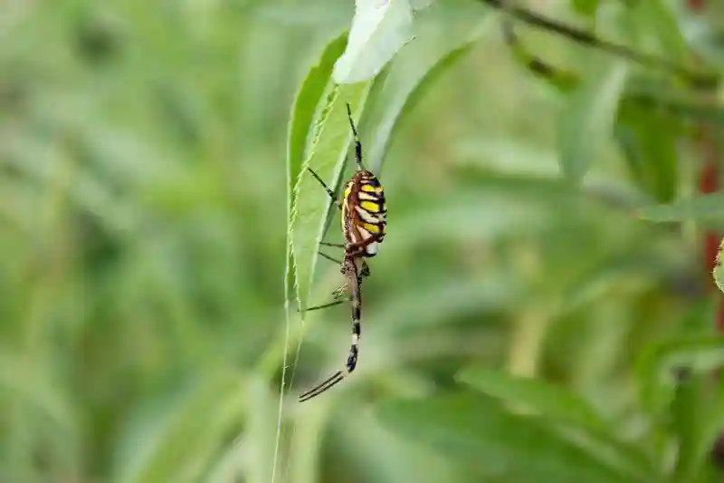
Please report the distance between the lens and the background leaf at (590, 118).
8.8 inches
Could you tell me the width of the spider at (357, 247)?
0.4 inches
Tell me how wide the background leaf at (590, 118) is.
0.4 inches
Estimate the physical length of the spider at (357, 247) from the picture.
2.0 inches
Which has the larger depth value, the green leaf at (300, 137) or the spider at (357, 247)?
the spider
